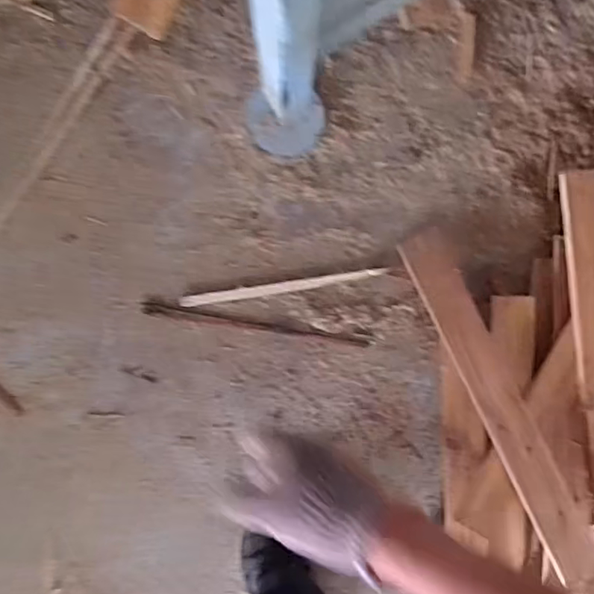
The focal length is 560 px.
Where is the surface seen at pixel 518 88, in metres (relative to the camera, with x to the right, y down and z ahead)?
(0.342, -0.322, 0.872)

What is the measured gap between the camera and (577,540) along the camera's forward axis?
2.515 ft

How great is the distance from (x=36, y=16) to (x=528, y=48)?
724 mm

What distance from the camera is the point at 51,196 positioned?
2.804 ft

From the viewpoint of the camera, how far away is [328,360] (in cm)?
87.5

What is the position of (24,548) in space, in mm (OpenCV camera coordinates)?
(-426, 394, 883)

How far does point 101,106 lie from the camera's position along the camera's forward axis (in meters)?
0.849

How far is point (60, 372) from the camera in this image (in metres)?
0.867

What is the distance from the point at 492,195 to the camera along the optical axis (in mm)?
880

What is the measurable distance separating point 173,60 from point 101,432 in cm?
57.1

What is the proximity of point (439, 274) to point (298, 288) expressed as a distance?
0.712ft

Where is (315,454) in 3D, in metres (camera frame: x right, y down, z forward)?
(0.014, 0.121, 0.428)

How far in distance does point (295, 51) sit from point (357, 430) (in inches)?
22.52

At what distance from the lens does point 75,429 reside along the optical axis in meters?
0.878

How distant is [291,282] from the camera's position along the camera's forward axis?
87.3cm

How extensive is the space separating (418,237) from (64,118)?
55.0cm

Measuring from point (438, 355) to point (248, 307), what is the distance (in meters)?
0.305

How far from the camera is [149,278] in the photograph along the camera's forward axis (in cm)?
86.4
